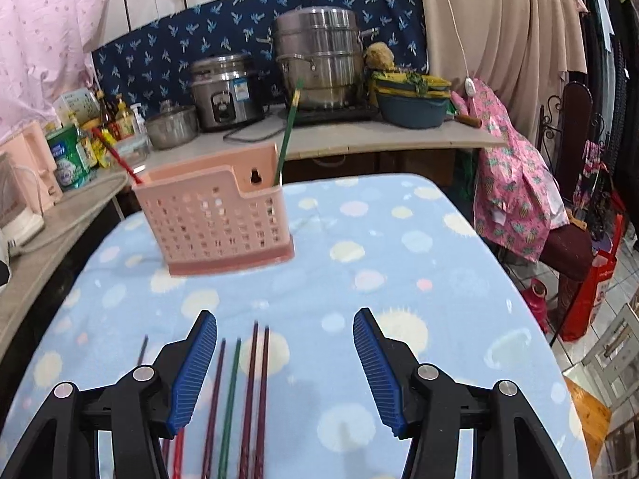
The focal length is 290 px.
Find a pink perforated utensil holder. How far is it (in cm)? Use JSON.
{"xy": [216, 210], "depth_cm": 33.7}
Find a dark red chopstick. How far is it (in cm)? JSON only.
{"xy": [245, 463], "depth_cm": 18.7}
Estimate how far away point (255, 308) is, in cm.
32.9
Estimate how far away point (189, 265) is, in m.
0.389
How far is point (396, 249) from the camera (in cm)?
36.8
